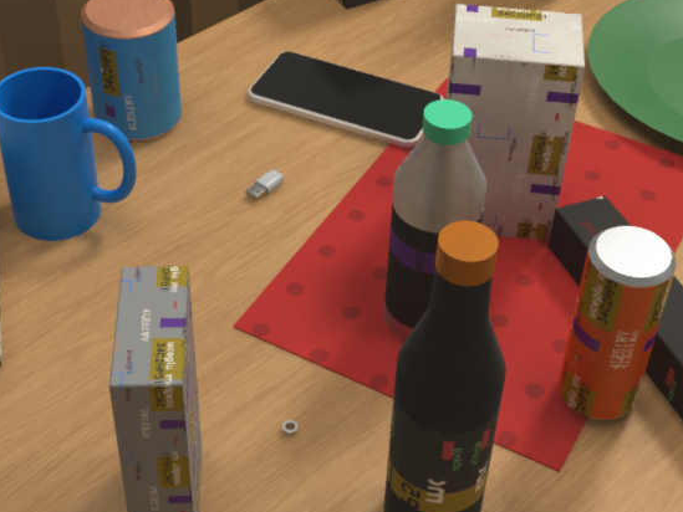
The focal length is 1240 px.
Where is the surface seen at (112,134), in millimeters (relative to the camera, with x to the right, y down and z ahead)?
(-166, -88, 895)

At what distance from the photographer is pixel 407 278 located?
0.840 m

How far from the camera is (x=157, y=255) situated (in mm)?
939

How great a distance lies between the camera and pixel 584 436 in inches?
32.52

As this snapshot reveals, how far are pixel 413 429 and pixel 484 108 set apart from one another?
285 millimetres

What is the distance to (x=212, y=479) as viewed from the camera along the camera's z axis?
2.598 feet

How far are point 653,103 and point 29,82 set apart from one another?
53.1cm

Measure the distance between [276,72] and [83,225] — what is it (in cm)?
24.7

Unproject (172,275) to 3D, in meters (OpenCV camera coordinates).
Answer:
(-0.094, 0.011, 0.688)

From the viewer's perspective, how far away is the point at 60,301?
901 millimetres

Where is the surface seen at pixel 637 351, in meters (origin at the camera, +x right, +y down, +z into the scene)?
(0.186, 0.060, 0.785)

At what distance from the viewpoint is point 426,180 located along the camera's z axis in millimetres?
787

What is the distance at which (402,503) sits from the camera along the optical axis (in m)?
0.739

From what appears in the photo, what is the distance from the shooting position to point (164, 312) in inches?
26.28

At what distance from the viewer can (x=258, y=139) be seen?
1044 millimetres
